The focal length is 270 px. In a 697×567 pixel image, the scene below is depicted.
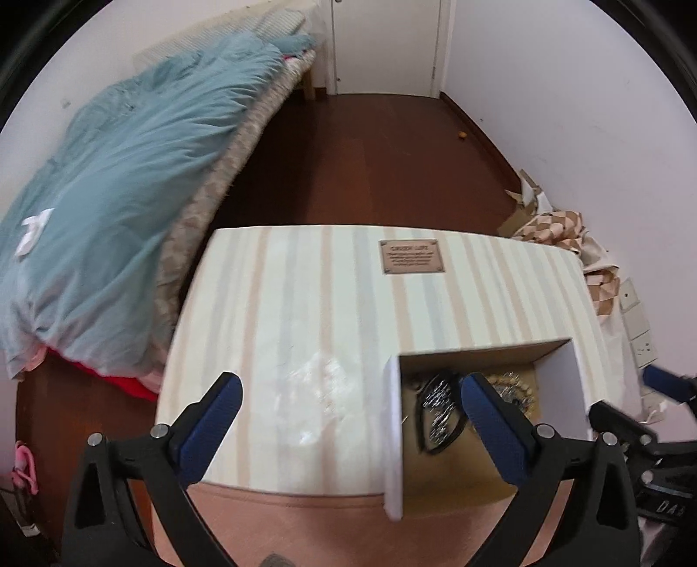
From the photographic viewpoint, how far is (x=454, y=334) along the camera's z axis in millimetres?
261

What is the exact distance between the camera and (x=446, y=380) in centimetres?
21.4

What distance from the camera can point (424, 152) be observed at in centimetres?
120.6

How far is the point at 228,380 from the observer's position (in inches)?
3.80

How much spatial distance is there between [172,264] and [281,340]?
0.239 meters

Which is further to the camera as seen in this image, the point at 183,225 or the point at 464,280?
the point at 183,225

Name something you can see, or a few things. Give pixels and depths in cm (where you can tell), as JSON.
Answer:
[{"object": "beads", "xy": [514, 392], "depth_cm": 22.2}, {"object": "box wall", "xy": [392, 436], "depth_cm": 15.5}, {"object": "teal duvet", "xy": [108, 174]}]

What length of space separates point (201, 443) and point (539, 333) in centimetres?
33.2

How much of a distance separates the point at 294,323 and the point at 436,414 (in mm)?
166

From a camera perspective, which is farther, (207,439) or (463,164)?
(463,164)

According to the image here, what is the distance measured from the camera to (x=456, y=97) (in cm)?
144.8

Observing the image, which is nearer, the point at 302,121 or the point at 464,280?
the point at 464,280

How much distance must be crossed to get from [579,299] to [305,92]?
2.143m

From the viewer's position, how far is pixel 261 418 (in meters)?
0.222

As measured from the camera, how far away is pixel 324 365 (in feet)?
0.817

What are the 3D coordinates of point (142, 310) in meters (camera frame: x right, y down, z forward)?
(-0.254, 0.018, 0.253)

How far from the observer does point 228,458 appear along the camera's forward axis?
0.201 meters

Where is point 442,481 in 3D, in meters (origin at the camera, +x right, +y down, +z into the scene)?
(0.083, 0.167, 0.188)
